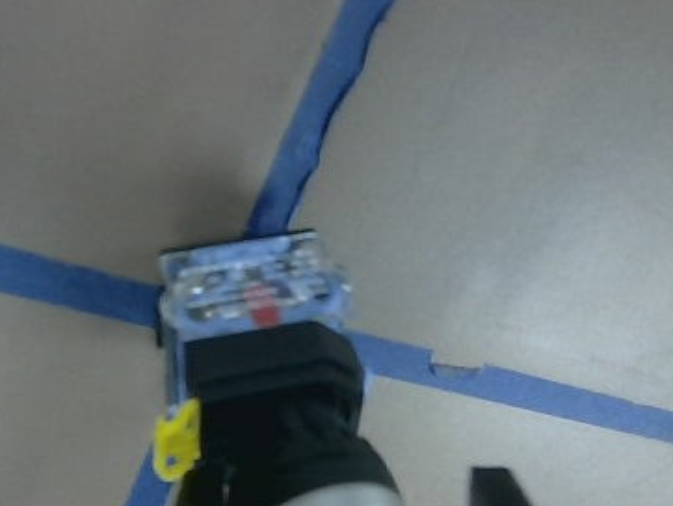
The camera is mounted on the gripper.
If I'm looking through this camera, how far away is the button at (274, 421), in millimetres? 147 mm
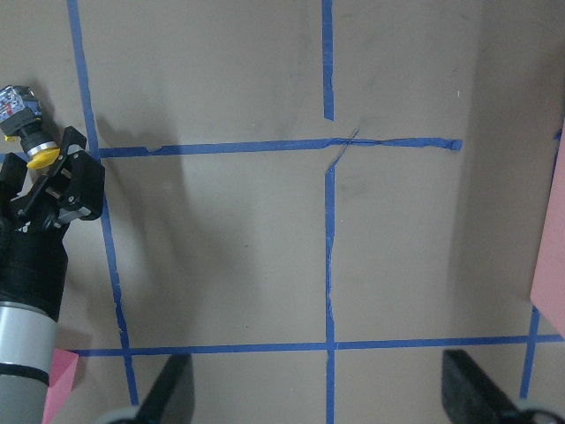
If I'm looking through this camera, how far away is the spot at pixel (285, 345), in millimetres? 482 mm
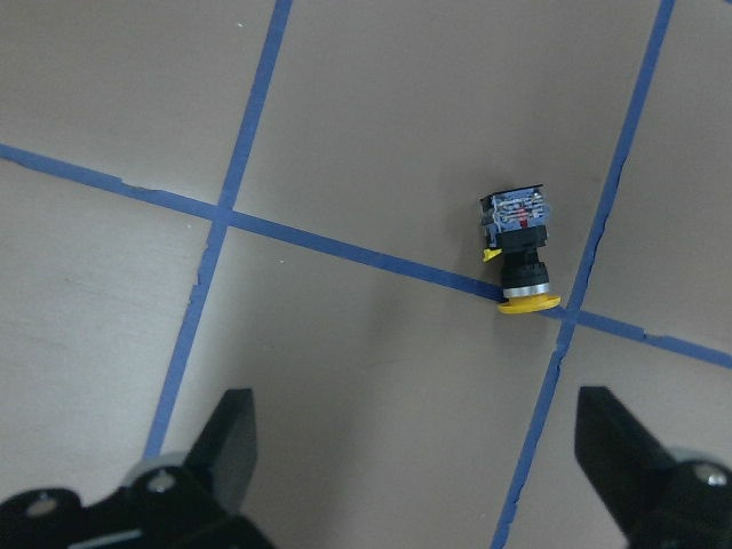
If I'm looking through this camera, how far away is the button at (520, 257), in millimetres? 327 mm
